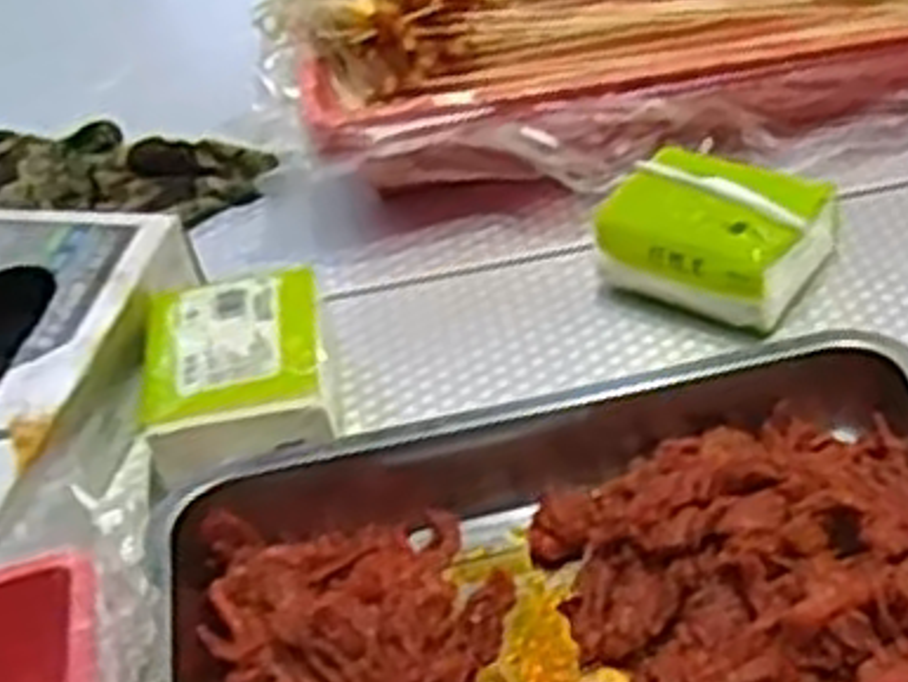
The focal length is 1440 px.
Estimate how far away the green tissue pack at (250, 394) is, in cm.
71.5
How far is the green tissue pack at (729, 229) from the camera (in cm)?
75.9
